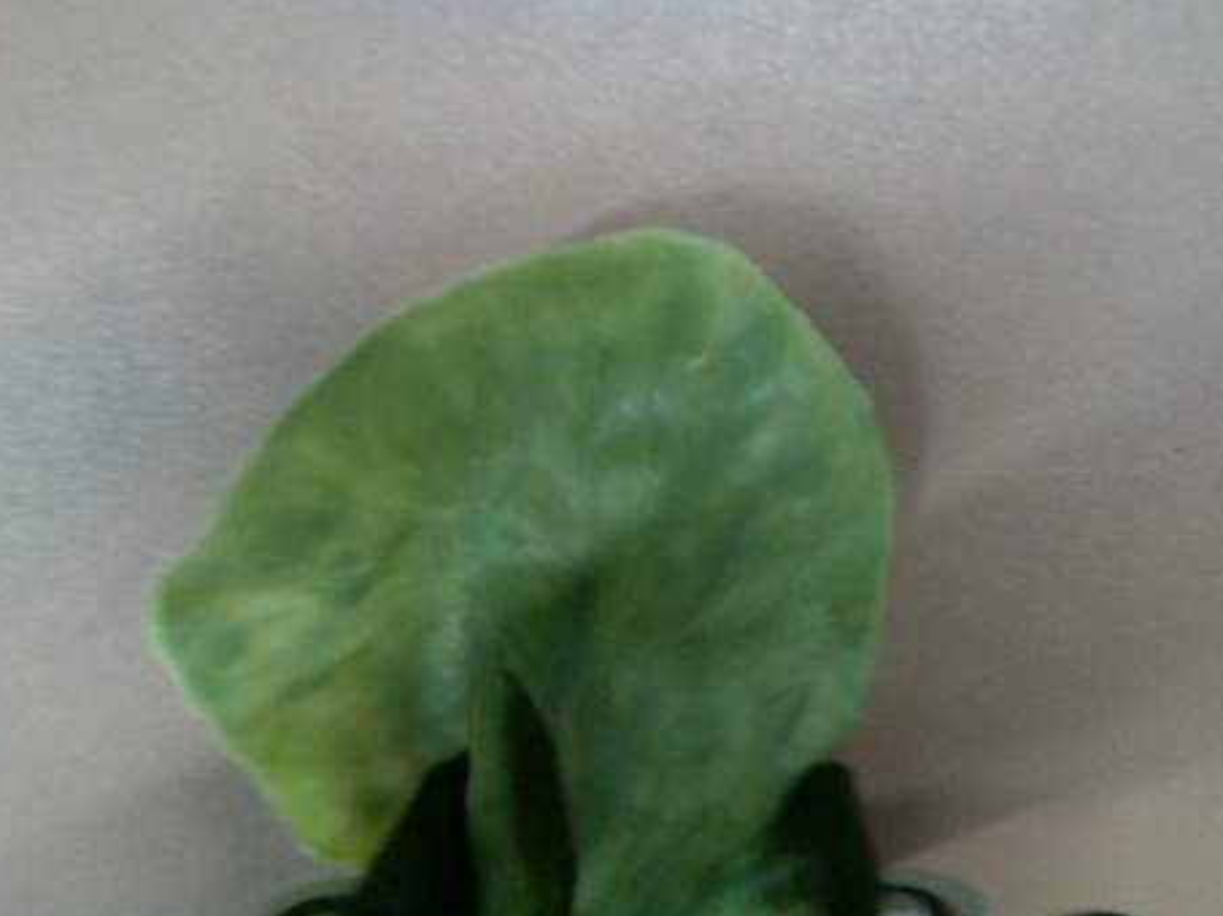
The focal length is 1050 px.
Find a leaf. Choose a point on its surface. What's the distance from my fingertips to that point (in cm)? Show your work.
Where the fingertips would meet: at (639, 812), depth ≈ 16.4 cm
Leaf: at (560, 536), depth ≈ 11.9 cm
Ahead = object depth − fingertip depth = 11.9 − 16.4 = -4.5 cm
Right of the fingertips ≈ -0.6 cm
Down from the fingertips ≈ -4.8 cm
Total distance = √(ahead² + right² + down²) = √((-4.5)² + (-0.6)² + (-4.8)²) = 6.6 cm
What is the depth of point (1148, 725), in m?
0.147
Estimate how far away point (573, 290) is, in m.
0.115
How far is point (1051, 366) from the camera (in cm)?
13.4
